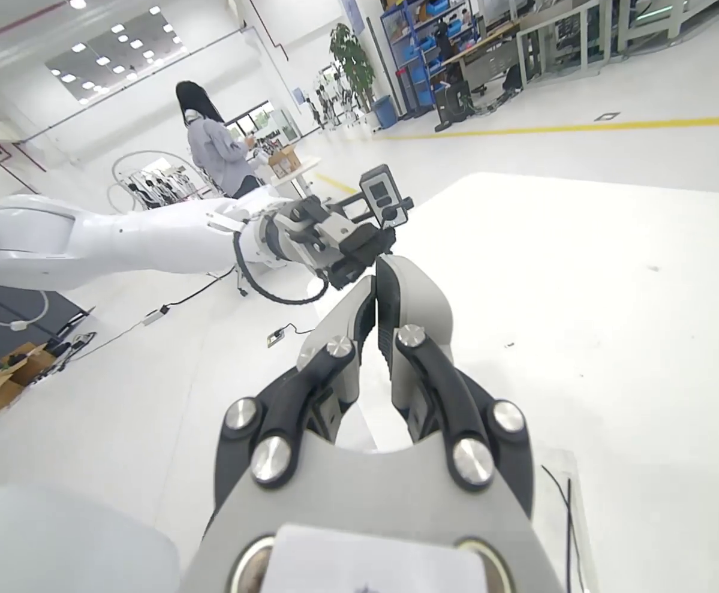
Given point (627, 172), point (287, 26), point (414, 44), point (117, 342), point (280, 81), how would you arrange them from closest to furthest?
point (627, 172) < point (117, 342) < point (414, 44) < point (287, 26) < point (280, 81)

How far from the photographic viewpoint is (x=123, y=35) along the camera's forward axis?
4259mm

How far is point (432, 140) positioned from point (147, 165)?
514.7 centimetres

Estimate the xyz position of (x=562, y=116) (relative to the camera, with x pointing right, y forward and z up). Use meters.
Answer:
(1.851, 2.161, 1.642)

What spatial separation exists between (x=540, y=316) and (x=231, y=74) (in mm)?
6829

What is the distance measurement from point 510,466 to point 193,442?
186.6cm

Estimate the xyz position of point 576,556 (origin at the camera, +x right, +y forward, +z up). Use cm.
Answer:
(16.7, 21.3, -19.6)

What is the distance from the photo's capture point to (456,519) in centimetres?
5.4

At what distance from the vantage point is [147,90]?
4.675 m

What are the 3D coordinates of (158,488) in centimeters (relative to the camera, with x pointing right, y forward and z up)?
(-94.5, 143.6, -89.7)

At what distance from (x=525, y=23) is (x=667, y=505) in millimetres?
4487

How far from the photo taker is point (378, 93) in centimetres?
454.8

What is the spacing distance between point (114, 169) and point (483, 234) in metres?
6.723

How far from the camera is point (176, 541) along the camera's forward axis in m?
1.192

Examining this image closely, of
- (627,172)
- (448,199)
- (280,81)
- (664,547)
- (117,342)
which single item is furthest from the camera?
(280,81)

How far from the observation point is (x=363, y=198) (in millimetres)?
290

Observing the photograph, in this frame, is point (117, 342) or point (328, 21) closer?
point (117, 342)

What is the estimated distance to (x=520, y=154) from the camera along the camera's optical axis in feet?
6.761

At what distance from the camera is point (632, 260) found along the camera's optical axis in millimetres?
338

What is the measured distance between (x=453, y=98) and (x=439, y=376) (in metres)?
4.306

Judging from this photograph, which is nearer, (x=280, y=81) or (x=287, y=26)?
(x=287, y=26)

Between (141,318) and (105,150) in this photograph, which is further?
(105,150)

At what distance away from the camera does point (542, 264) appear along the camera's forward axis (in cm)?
40.4
